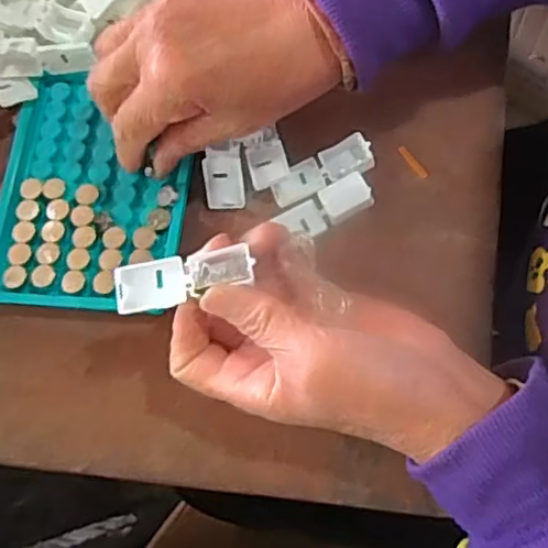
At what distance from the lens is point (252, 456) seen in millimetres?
329

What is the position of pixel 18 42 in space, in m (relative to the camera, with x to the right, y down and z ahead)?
(-0.134, -0.125, 0.368)

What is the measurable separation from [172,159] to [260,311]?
0.106 metres

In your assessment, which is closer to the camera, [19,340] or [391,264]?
[391,264]

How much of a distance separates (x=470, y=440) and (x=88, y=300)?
198mm

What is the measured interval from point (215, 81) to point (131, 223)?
102mm

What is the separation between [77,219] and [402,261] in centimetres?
16.7

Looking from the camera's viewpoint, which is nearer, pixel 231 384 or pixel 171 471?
pixel 231 384

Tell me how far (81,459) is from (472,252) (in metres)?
0.214

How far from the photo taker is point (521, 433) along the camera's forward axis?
25.6 centimetres

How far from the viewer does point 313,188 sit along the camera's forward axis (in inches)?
13.46

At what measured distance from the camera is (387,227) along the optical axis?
1.094 feet

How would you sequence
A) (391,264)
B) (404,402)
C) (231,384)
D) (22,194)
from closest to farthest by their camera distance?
1. (404,402)
2. (231,384)
3. (391,264)
4. (22,194)

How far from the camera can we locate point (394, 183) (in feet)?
1.115

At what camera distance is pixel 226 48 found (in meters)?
0.280

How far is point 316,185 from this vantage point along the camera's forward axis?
1.119 ft

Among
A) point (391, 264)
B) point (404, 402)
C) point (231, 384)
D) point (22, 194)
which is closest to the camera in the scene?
point (404, 402)

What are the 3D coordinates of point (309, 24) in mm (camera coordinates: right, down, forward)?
(16, -108, 278)

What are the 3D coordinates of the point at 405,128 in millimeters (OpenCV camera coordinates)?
(72, -79, 346)

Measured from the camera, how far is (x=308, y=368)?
0.263 meters

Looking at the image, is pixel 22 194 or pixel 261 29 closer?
pixel 261 29

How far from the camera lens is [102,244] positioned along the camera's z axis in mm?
351

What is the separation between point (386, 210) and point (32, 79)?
20.7cm
